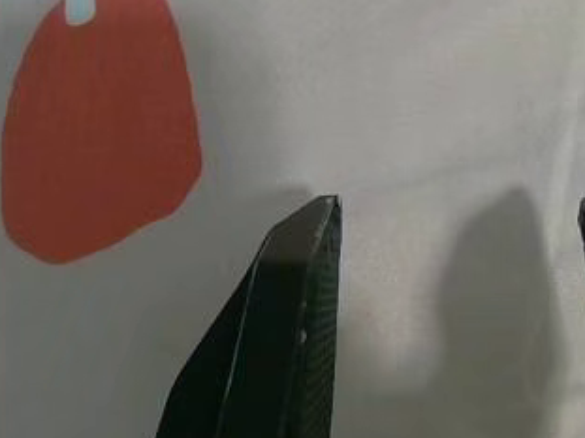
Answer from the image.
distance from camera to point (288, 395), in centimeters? 7.7 centimeters or so.
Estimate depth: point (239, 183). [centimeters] I'd say 15.2 centimeters.
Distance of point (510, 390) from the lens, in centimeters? Close to 13.6 centimeters.
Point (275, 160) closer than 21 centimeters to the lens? Yes.
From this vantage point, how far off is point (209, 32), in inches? Point (209, 32) sits about 6.4 inches away.
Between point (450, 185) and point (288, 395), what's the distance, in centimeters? About 7.8 centimeters, straight-line.
